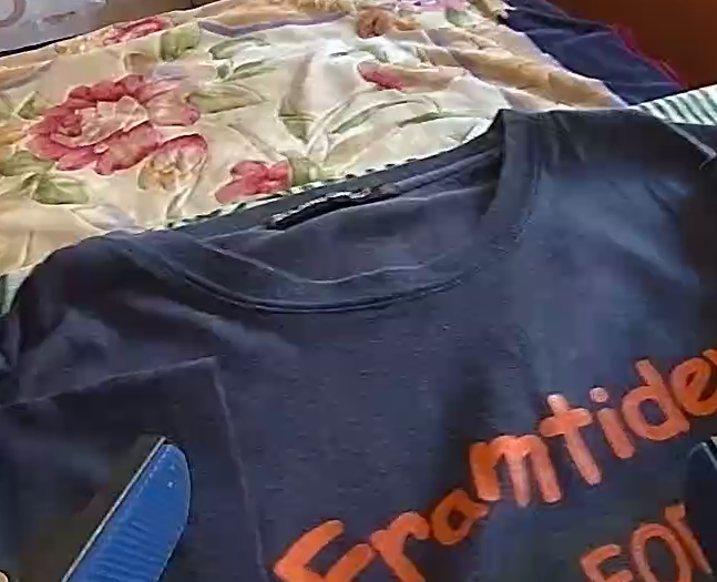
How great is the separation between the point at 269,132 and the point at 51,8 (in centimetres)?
117.4

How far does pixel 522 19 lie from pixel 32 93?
84.3 cm

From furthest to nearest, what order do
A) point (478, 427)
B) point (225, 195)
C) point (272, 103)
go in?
point (272, 103)
point (225, 195)
point (478, 427)

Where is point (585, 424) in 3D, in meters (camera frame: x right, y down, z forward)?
(0.075, 0.045, 0.217)

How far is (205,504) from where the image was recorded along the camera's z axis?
0.654ft

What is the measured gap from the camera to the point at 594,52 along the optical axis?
103.2 centimetres

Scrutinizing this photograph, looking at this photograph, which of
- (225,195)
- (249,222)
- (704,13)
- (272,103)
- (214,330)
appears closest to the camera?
(214,330)

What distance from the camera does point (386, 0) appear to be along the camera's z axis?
1.165m

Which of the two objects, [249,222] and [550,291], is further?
[249,222]

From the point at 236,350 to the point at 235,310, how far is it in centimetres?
1.9

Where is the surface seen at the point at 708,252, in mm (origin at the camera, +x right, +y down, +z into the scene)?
(150, -16, 268)

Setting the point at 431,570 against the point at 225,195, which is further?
the point at 225,195

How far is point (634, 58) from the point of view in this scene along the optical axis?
1.010m

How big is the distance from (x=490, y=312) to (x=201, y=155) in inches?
24.78

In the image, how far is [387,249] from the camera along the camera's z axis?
0.922 ft

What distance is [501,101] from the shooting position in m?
0.906

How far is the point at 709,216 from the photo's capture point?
0.283 metres

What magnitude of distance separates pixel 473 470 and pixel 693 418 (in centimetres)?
8.1

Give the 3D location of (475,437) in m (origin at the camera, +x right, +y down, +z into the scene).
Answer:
(0.037, 0.047, 0.216)

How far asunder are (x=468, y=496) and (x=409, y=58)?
0.912 m

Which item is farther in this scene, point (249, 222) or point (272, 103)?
point (272, 103)

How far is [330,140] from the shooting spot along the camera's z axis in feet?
2.725

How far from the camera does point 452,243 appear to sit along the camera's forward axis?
0.285 m
